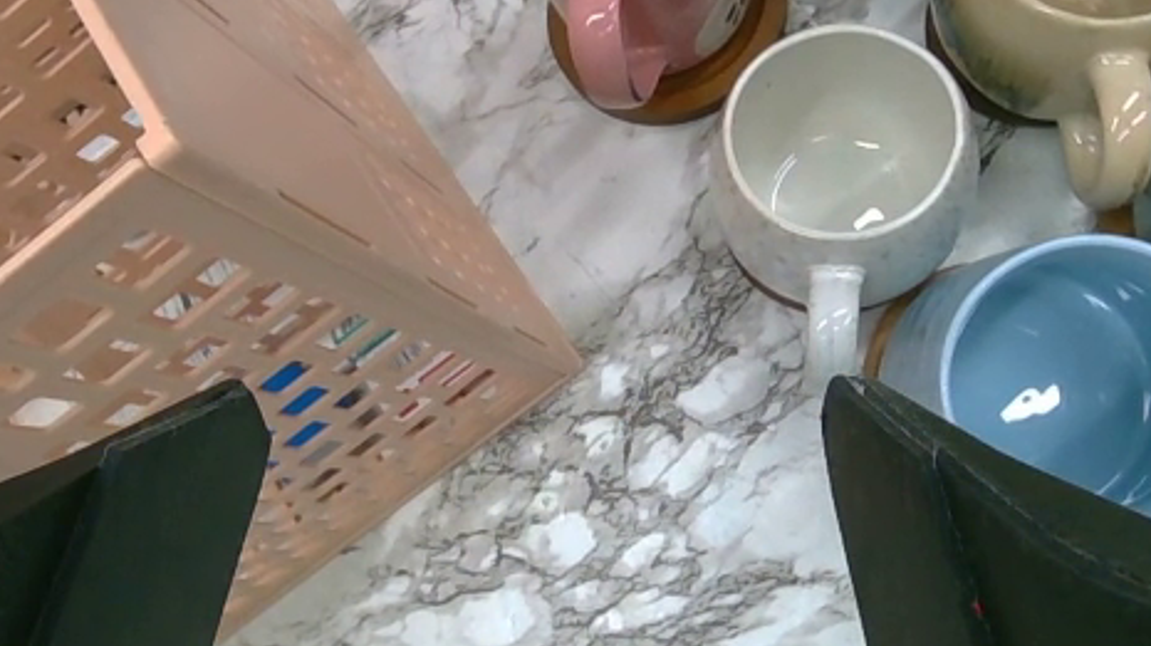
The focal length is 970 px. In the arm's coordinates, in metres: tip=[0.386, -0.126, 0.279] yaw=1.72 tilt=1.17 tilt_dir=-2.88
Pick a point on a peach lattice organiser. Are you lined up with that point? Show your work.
Peach lattice organiser: pixel (129, 80)
Where the gripper would land if it went straight down: (730, 500)
Offset right in the image: about -0.069 m
Offset up in the image: about 0.056 m
Image right, in the arm's axes = (cos(yaw), sin(yaw)) = (cos(1.72), sin(1.72)) = (-0.149, 0.989)
Image up, in the arm's axes = (-sin(yaw), cos(yaw)) = (-0.989, -0.149)
Move = offset right * image right + offset up * image up = -0.069 * (-0.149, 0.989) + 0.056 * (-0.989, -0.149) = (-0.045, -0.077) m
New position = tip + move = (0.386, -0.126) + (-0.045, -0.077) = (0.341, -0.203) m
Length of the move = sqrt((-0.045)^2 + (-0.077)^2) = 0.089 m
Lined up (within 0.02 m)? 0.089 >= 0.02, so no
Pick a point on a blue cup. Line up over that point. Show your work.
Blue cup: pixel (1082, 352)
Where the gripper would land if it went straight down: (730, 500)
Offset right in the image: about 0.136 m
Offset up in the image: about 0.049 m
Image right, in the arm's axes = (cos(yaw), sin(yaw)) = (cos(1.72), sin(1.72)) = (-0.149, 0.989)
Image up, in the arm's axes = (-sin(yaw), cos(yaw)) = (-0.989, -0.149)
Move = offset right * image right + offset up * image up = 0.136 * (-0.149, 0.989) + 0.049 * (-0.989, -0.149) = (-0.069, 0.127) m
New position = tip + move = (0.386, -0.126) + (-0.069, 0.127) = (0.317, 0.001) m
Length of the move = sqrt((-0.069)^2 + 0.127^2) = 0.145 m
Lined up already (within 0.02 m)? 0.145 >= 0.02, so no
